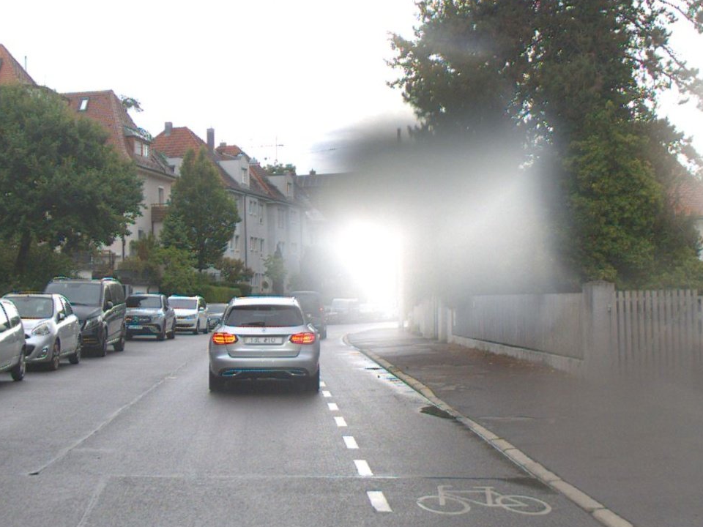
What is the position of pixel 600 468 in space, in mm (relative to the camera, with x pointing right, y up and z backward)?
(2198, -1721, -10508)

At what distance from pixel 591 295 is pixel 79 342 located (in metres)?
12.6

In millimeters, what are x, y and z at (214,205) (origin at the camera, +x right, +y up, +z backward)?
(-9109, 3672, -78010)

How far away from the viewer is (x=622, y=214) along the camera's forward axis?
2199 cm

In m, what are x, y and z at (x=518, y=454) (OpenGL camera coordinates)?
(1.62, -1.77, -11.53)

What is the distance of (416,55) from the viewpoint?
28053mm

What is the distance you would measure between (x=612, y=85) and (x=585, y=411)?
42.1 feet

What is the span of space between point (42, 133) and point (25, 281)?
5.26 metres

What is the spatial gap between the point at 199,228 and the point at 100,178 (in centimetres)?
3433

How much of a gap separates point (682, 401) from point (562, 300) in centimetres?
420

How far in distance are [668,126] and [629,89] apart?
297cm

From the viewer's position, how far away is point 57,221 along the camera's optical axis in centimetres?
4259

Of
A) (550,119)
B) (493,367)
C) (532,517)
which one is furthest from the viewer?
(550,119)

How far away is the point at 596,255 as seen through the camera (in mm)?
21850

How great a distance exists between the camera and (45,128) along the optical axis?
141 feet

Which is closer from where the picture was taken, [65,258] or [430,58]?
[430,58]

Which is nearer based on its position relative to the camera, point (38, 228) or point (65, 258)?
point (38, 228)

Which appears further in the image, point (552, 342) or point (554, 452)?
point (552, 342)

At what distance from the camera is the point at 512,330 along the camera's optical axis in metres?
24.9

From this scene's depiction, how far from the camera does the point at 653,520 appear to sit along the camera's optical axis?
26.5 feet

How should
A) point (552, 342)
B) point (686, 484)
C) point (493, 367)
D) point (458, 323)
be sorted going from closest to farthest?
point (686, 484) < point (552, 342) < point (493, 367) < point (458, 323)

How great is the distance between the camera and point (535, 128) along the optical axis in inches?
1023

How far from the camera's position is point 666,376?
58.5 feet
